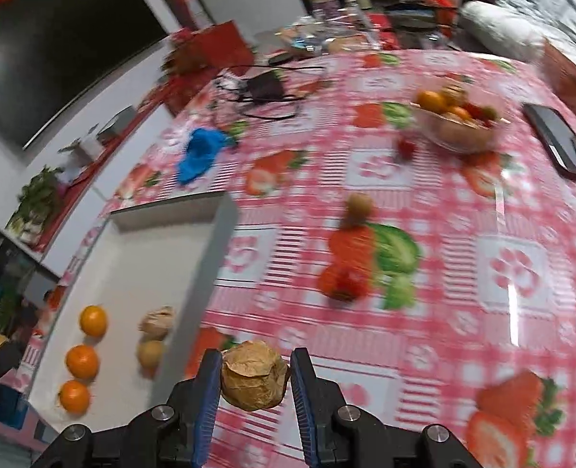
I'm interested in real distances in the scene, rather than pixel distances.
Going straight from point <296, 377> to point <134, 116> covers two hundred twenty-seven centimetres.
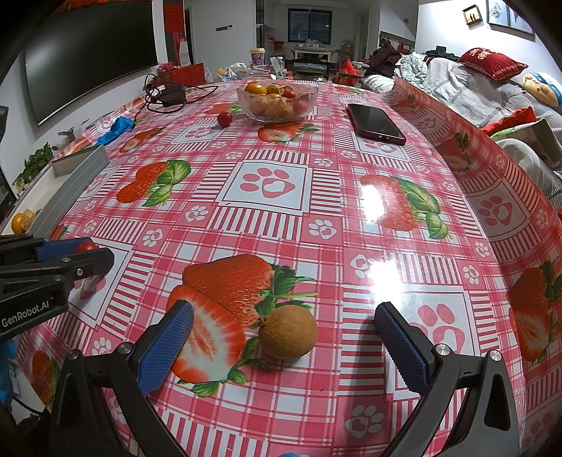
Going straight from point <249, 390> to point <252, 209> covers twelve centimetres.
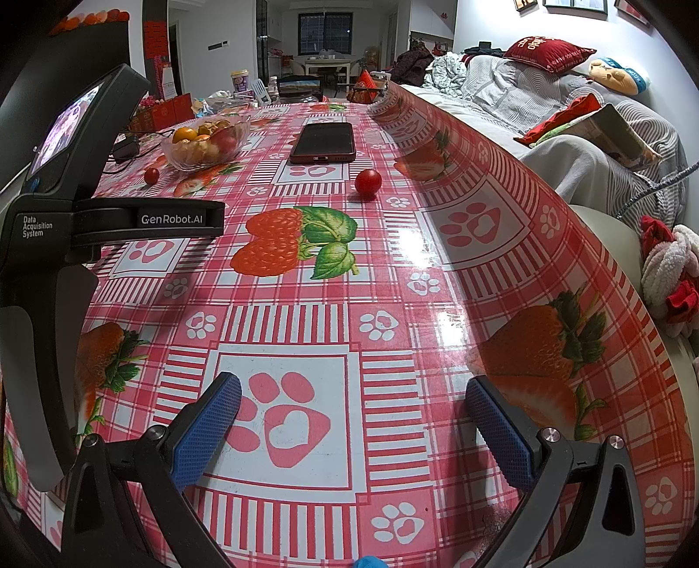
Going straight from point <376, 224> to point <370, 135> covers twenty-four centimetres.
